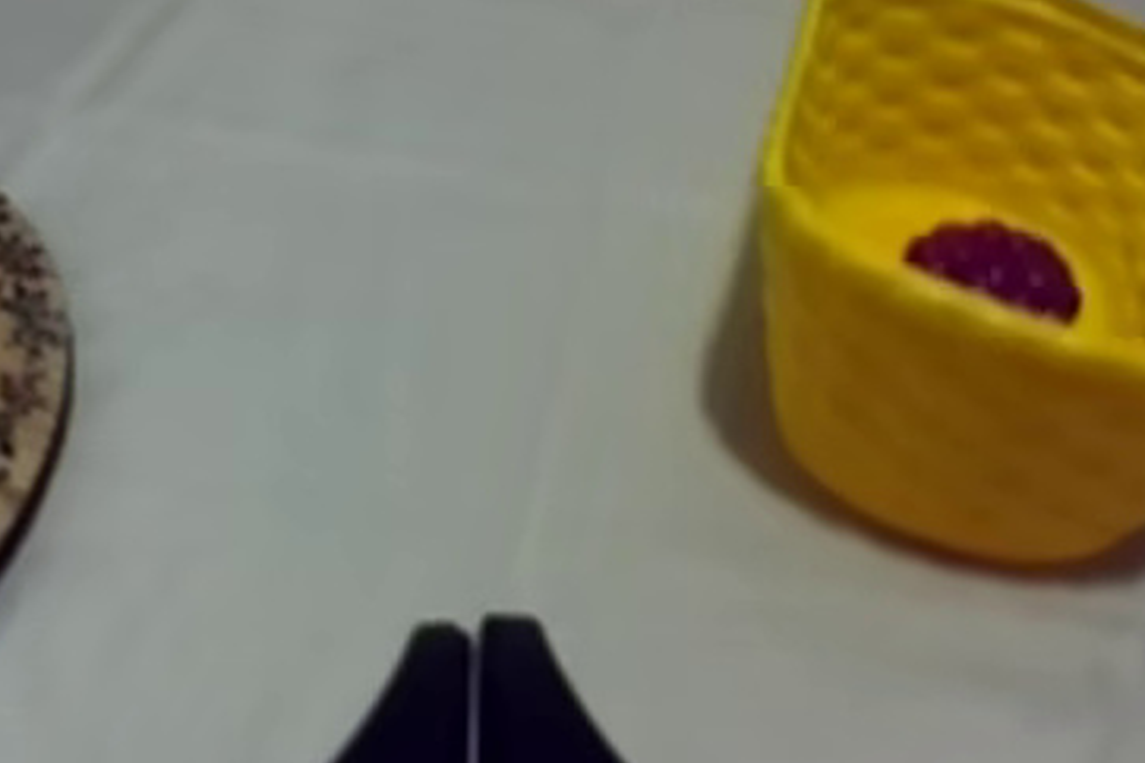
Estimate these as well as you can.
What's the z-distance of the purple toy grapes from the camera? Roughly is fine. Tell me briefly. Maybe 39 cm.
